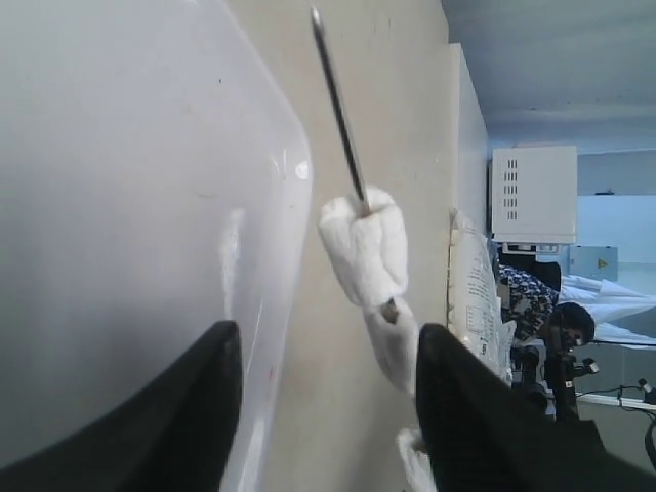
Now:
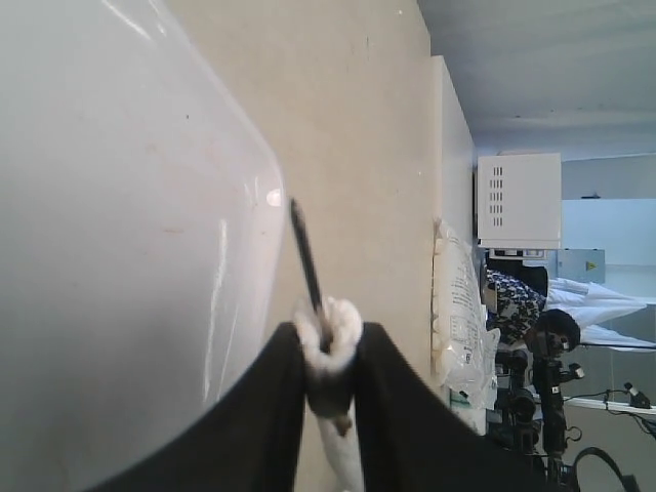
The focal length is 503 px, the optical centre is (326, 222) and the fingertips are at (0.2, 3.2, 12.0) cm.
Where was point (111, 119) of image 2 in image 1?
[148, 77]
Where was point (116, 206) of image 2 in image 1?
[153, 167]
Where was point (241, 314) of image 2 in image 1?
[270, 291]
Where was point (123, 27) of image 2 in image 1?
out of view
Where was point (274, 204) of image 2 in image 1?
[302, 177]
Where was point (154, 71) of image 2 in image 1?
[189, 31]
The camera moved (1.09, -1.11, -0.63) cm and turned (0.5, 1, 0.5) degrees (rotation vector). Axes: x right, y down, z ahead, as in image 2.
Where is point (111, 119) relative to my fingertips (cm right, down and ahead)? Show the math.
Match in image 1: (148, 77)
Lens distortion: small
Corrected for the turn = (148, 77) rotated by (-0.5, -1, -0.5) degrees = (137, 82)
Shift in y = 82 - 119 = -37 px
Pixels from centre = 82 - 222 = -140 px
Depth = (focal length * move down - pixels from centre * move ahead) / shift = (503 * (-1.11) - (-140) * (-0.63)) / (-37) = (-558.33 - 88.2) / (-37) = -646.53 / (-37) = 17.5 cm
Right of the camera = (x - centre x) * depth / focal length = (111 - 326) * 17.5 / 503 = -7.5 cm
Down from the camera = (y - centre y) * depth / focal length = (119 - 222) * 17.5 / 503 = -3.6 cm
Offset = (right, down, depth) - fingertips = (-7.5, -3.6, 17.5) - (0.2, 3.2, 12.0) = (-7.7, -6.8, 5.5) cm
Would closing now pinch that exact spot? no
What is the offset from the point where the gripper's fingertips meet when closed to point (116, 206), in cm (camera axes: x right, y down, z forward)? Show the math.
Match in image 1: (153, 167)
Lens distortion: small
Corrected for the turn = (153, 167) rotated by (-0.5, -1, -0.5) degrees = (143, 173)
Shift in y = 173 - 206 = -33 px
Pixels from centre = 173 - 222 = -49 px
Depth = (focal length * move down - pixels from centre * move ahead) / shift = (503 * (-1.11) - (-49) * (-0.63)) / (-33) = (-558.33 - 30.87) / (-33) = -589.2 / (-33) = 17.9 cm
Right of the camera = (x - centre x) * depth / focal length = (116 - 326) * 17.9 / 503 = -7.5 cm
Down from the camera = (y - centre y) * depth / focal length = (206 - 222) * 17.9 / 503 = -0.6 cm
Offset = (right, down, depth) - fingertips = (-7.5, -0.6, 17.9) - (0.2, 3.2, 12.0) = (-7.7, -3.8, 5.9) cm
Would closing now pinch that exact spot? no
